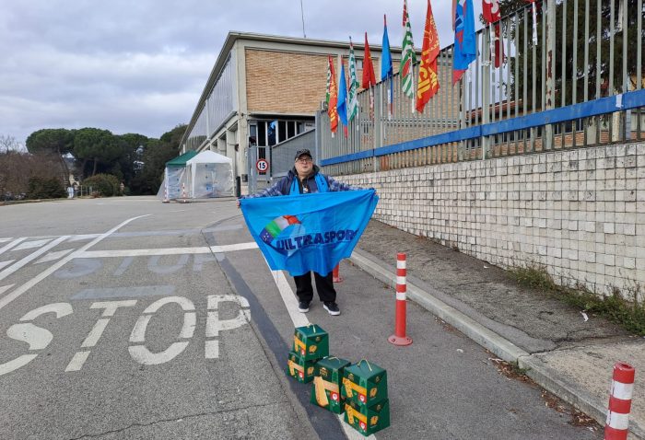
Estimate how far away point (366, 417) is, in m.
3.006
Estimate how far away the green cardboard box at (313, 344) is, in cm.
360.7
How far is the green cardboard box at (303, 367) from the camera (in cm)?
366.4
